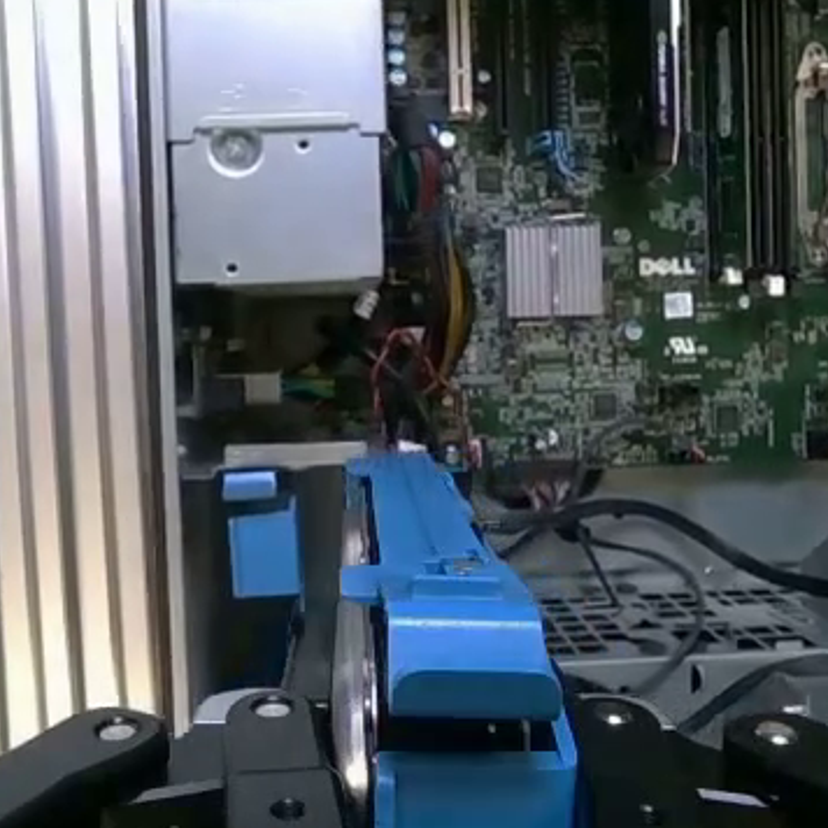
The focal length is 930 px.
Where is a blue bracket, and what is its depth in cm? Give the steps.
Pixel: (257, 498)
Edges: (256, 471), (267, 596)
Size in pixels = sqrt((267 - 256)^2 + (596 - 471)^2) = 125 px
Physical size: about 4.0 cm
Distance = focal length * physical size / size in pixels = 930 * 4.0 / 125 = 29.8 cm
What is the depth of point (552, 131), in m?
0.43
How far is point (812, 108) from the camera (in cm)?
43.9
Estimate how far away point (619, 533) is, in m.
0.46
